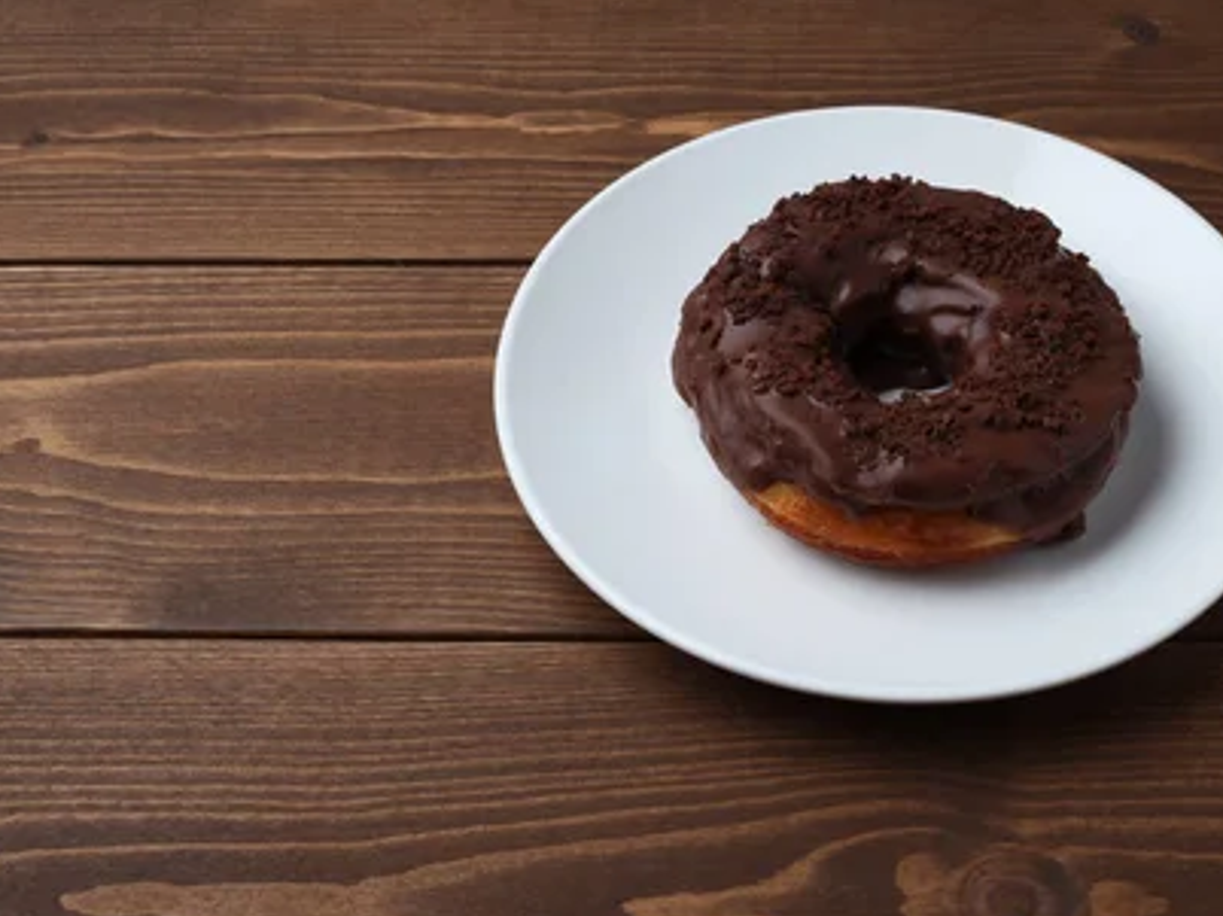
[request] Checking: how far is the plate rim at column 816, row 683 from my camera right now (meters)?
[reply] 0.55m.
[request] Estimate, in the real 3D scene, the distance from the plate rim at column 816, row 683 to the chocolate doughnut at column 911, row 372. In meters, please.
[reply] 0.09m.
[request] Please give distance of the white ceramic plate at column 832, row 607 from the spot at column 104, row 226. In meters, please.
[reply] 0.21m.
